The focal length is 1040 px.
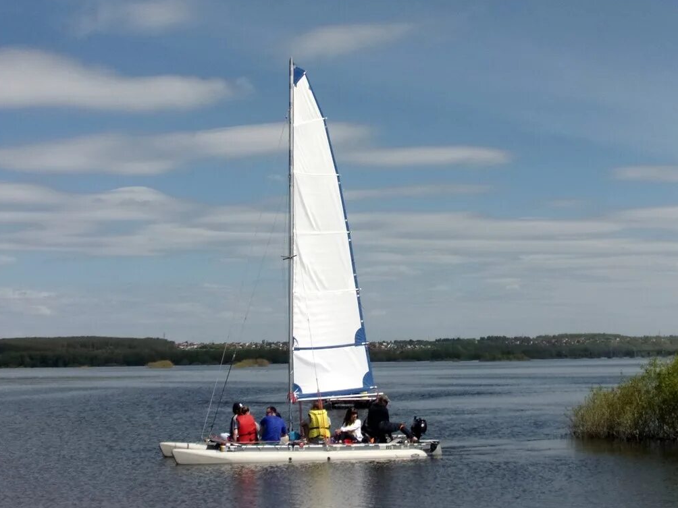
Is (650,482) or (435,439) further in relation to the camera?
(435,439)

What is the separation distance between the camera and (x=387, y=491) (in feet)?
78.6

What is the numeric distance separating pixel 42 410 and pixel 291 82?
124ft

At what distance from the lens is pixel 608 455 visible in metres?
30.1

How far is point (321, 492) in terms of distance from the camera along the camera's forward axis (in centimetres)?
2388

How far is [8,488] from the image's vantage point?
2669cm

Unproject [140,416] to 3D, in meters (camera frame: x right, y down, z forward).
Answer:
(-10.43, 8.56, 54.72)

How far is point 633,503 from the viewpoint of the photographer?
21.8 meters

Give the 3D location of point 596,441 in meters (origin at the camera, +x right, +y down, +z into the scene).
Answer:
(8.36, 6.09, 33.62)

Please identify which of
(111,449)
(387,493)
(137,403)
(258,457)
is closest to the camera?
(387,493)

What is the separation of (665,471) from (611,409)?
7105mm

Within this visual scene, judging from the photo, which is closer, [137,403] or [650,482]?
[650,482]

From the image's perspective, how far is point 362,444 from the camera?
94.0 feet

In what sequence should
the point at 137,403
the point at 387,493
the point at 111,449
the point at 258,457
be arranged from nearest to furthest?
the point at 387,493 < the point at 258,457 < the point at 111,449 < the point at 137,403

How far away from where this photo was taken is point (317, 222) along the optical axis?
29.9m

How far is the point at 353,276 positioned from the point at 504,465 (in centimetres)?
690

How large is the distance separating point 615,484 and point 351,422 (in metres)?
8.16

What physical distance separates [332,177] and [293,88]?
2.81m

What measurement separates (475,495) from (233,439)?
8224mm

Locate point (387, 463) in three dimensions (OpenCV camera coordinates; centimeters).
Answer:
(134, 573, 2843)

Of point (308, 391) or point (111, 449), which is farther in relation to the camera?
point (111, 449)

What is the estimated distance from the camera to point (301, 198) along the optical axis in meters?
29.6

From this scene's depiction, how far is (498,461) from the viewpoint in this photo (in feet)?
98.5
